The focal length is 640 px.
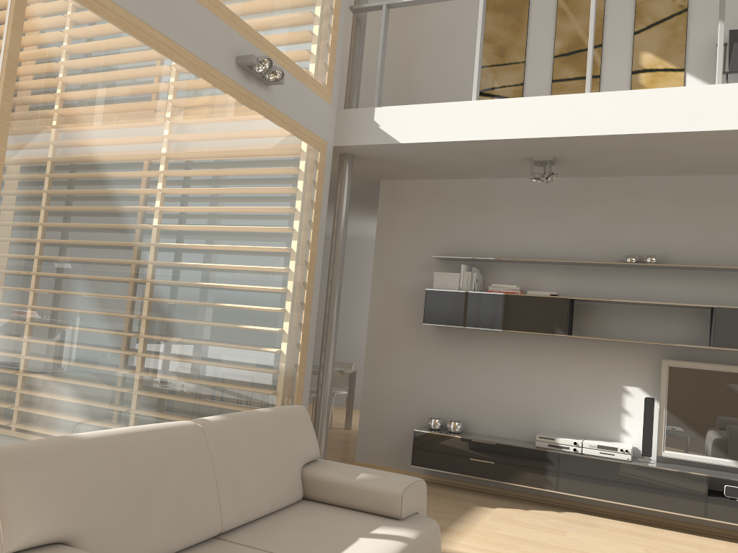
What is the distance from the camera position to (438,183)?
5.90 meters

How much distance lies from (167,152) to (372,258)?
274 inches

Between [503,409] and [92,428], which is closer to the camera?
[92,428]

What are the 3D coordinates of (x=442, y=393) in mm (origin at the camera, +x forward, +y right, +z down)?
(5658, 648, 1037)

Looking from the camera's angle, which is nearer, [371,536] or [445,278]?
[371,536]

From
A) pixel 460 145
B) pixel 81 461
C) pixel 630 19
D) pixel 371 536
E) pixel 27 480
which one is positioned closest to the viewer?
pixel 27 480

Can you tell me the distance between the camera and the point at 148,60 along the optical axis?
3255 millimetres

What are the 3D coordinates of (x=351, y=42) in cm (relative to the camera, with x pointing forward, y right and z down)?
(539, -15, -197)

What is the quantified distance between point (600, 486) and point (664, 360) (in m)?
1.07

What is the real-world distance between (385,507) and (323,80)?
3310 millimetres

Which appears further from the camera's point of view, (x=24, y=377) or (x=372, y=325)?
(x=372, y=325)

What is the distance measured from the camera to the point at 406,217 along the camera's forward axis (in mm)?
5987

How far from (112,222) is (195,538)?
5.16 feet

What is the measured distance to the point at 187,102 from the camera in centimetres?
353

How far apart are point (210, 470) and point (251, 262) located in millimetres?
1913

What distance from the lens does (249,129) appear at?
4.07 meters

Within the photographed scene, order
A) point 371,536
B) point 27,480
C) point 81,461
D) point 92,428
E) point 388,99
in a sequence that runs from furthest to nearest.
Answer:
point 388,99
point 92,428
point 371,536
point 81,461
point 27,480

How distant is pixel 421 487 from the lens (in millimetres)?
3070

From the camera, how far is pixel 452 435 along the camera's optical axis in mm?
5275

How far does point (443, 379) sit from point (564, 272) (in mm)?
1398

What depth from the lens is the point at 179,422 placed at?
8.08 ft

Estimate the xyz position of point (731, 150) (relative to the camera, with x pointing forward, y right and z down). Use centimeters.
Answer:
(437, 248, -86)

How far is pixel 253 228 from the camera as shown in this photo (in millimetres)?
4171
